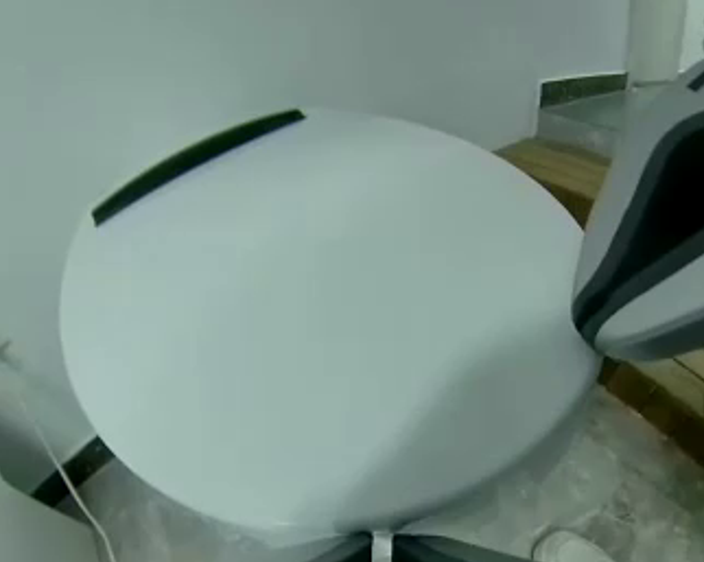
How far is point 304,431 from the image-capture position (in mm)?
109

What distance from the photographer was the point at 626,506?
381 millimetres

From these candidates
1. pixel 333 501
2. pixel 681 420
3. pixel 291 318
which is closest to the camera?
pixel 333 501

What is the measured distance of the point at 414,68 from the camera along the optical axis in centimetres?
75.1

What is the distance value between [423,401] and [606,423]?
66.2 centimetres

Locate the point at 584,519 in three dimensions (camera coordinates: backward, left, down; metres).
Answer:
(-0.384, -0.404, 0.386)

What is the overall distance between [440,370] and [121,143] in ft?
2.077

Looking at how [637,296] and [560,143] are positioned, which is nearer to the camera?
[637,296]

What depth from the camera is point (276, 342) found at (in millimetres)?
136

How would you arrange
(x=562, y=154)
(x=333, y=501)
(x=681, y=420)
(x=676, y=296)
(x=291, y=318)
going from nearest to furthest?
(x=676, y=296) < (x=333, y=501) < (x=291, y=318) < (x=681, y=420) < (x=562, y=154)

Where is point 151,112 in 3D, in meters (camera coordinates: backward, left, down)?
(-0.518, 0.331, -0.297)

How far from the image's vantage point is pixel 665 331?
0.071 metres

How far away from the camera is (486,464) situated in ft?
0.308

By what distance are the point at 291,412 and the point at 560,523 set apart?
598mm

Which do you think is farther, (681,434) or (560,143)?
(560,143)

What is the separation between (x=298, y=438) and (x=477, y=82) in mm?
1042

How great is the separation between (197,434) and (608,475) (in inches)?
27.08

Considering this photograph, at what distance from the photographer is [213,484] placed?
10.0cm

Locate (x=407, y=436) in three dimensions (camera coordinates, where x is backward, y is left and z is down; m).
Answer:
(-0.104, -0.019, 0.053)

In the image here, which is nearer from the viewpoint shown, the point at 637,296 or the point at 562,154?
the point at 637,296

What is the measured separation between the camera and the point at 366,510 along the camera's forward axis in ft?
0.293

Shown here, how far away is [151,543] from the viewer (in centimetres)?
46.6
